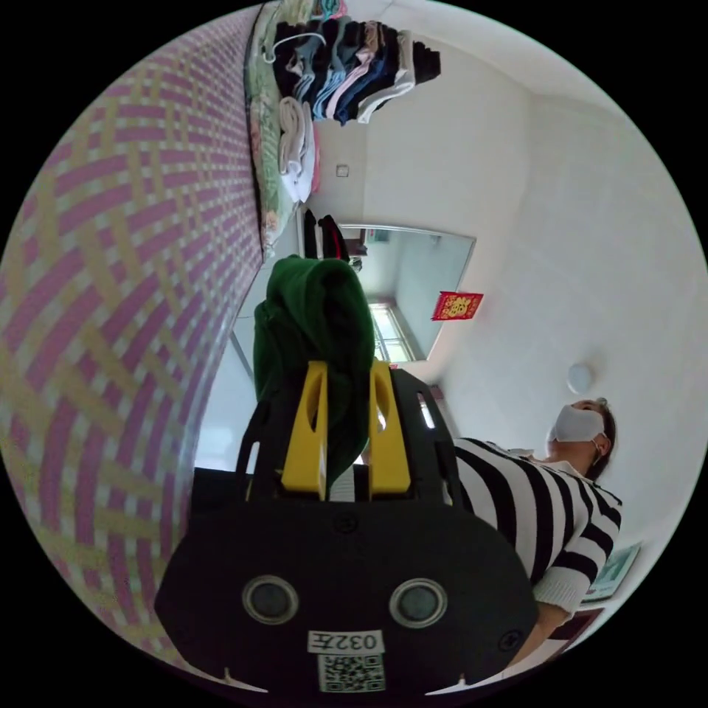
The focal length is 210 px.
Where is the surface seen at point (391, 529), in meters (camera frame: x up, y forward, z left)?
(-0.045, 0.044, -0.009)

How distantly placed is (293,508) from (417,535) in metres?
0.035

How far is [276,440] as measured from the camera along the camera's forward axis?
73 millimetres

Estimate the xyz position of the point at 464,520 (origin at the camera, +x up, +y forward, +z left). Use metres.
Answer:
(-0.045, 0.044, -0.031)

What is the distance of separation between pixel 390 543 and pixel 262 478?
0.046 meters

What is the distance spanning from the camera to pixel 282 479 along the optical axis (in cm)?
6.1

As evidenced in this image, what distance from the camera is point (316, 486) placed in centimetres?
6.1

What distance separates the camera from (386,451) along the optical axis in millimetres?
72

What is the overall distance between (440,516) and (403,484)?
0.017 metres

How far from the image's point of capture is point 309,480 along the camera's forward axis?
62 mm

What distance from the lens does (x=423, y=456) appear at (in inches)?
2.71

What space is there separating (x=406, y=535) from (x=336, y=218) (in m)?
1.752

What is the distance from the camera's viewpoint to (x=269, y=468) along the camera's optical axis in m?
0.064

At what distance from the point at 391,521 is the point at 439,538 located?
0.047 ft

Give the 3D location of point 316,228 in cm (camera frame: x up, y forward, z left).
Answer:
(91.3, 124.4, 26.8)

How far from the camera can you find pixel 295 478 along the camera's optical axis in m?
0.062

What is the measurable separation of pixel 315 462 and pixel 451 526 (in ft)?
0.161

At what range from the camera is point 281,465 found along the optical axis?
0.065 meters
